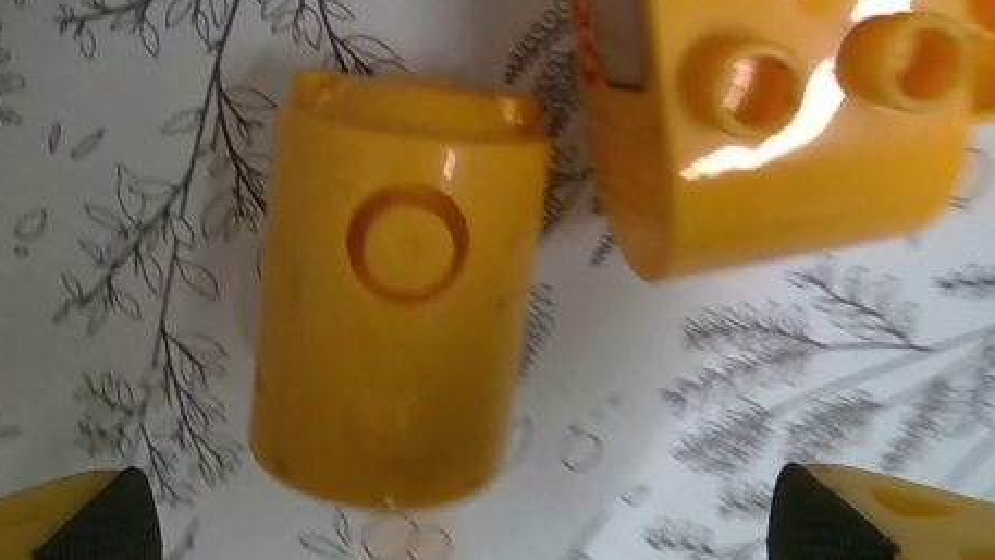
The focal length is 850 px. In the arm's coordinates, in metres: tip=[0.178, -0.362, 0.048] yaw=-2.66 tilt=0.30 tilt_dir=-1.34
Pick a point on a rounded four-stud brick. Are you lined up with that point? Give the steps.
Rounded four-stud brick: at (767, 96)
Going straight down, the gripper lands at: (460, 487)
Error right in the picture: about 0.029 m
Error up in the picture: about 0.045 m
Picture right, in the arm's axes = (cos(yaw), sin(yaw)) = (cos(-2.66), sin(-2.66)) = (-0.886, -0.463)
Picture up, in the arm's axes = (-sin(yaw), cos(yaw)) = (0.463, -0.886)
Move = error right * picture right + error up * picture up = 0.029 * (-0.886, -0.463) + 0.045 * (0.463, -0.886) = (-0.005, -0.053) m
New position = tip + move = (0.178, -0.362) + (-0.005, -0.053) = (0.173, -0.415) m
Length of the move = sqrt((-0.005)^2 + (-0.053)^2) = 0.053 m
Lined up (within 0.02 m)? 0.053 >= 0.02, so no
